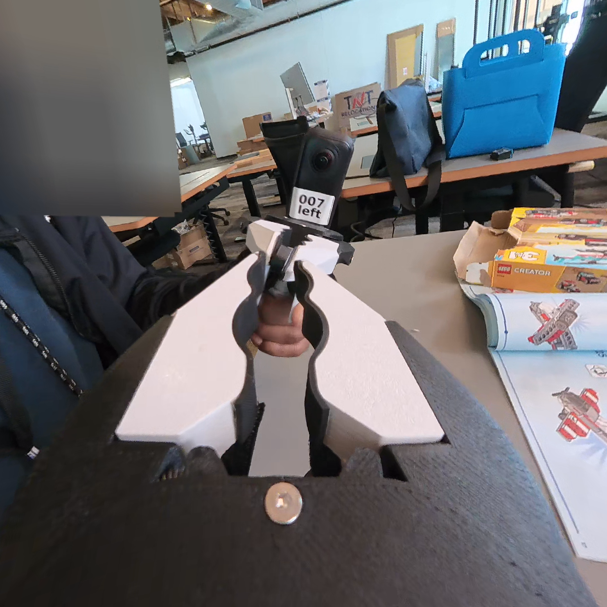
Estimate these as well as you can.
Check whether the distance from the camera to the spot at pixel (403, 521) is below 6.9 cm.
yes
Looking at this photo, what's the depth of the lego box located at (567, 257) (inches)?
16.4 in
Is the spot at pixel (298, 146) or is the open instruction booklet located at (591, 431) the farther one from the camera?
the spot at pixel (298, 146)
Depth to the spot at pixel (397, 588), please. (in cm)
4.5 cm
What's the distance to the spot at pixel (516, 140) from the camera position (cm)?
100.6 cm
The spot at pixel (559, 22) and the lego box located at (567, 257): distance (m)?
3.166 m
